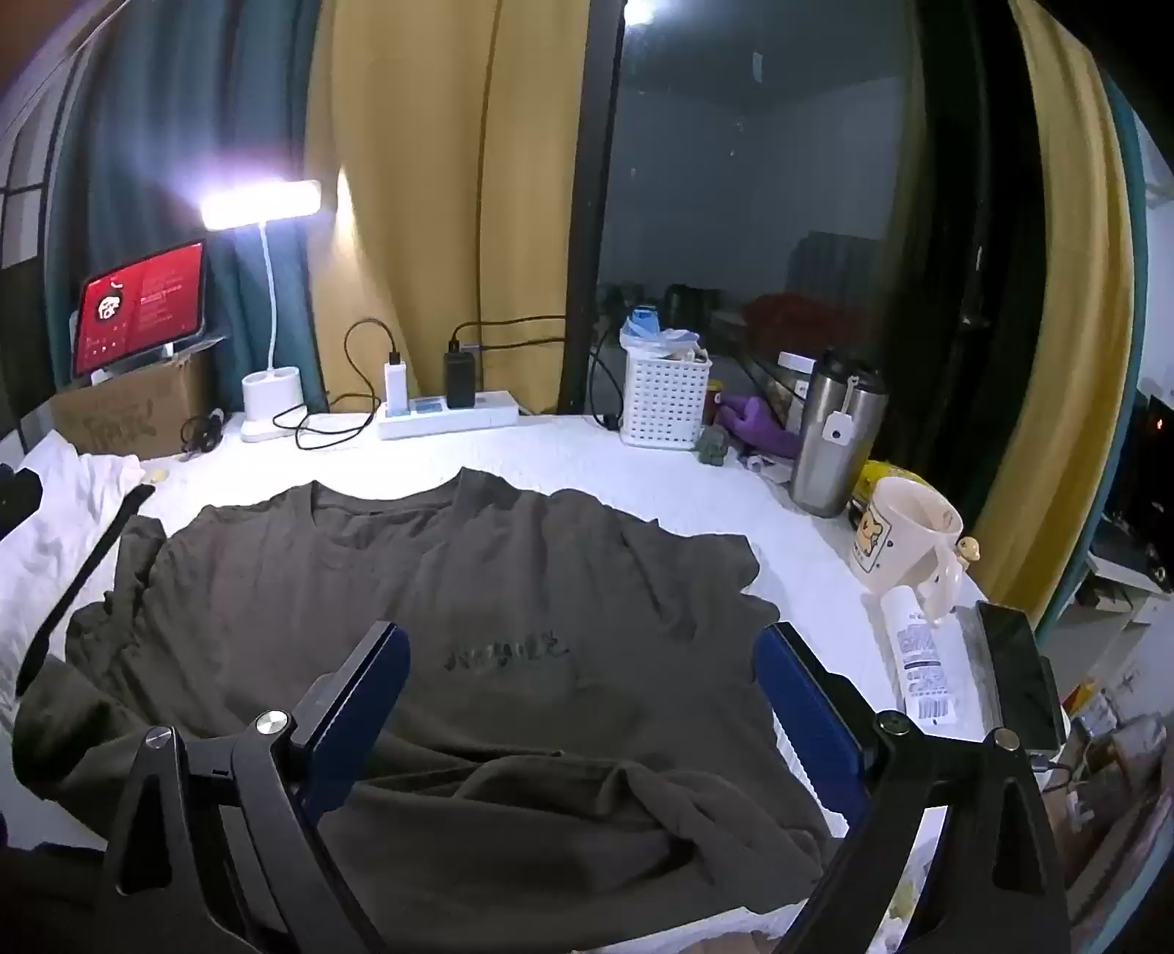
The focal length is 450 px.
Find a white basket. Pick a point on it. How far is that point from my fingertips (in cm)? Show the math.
Where the fingertips would meet: at (586, 627), depth ≈ 12.9 cm
White basket: at (662, 389), depth ≈ 51.6 cm
Ahead = object depth - fingertip depth = 51.6 - 12.9 = 38.7 cm
Right of the fingertips ≈ 9.2 cm
Down from the fingertips ≈ -17.0 cm
Distance = √(ahead² + right² + down²) = √(38.7² + 9.2² + (-17.0)²) = 43.3 cm
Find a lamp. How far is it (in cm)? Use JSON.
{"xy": [275, 389], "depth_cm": 51.2}
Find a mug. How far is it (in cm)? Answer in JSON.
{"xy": [907, 534], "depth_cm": 30.2}
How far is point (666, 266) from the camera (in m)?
0.628
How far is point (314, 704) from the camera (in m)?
0.072
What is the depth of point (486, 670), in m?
0.263
